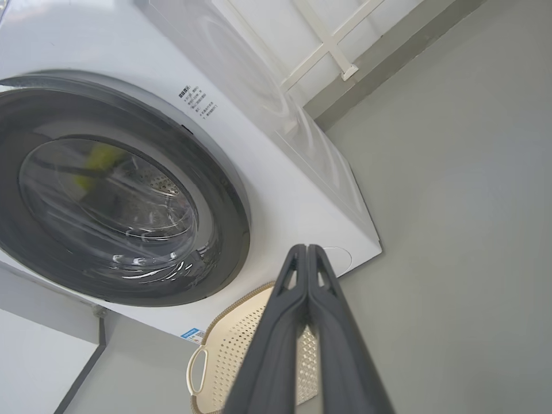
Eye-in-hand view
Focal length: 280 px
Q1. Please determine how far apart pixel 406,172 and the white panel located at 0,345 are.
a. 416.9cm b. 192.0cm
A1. b

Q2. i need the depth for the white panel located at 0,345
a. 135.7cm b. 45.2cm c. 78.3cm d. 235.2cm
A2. a

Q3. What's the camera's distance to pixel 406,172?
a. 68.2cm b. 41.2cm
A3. a

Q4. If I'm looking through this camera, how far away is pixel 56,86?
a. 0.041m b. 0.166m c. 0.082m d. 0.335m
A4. d

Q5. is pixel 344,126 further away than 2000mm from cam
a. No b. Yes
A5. a

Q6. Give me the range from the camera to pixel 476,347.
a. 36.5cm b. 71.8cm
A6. a

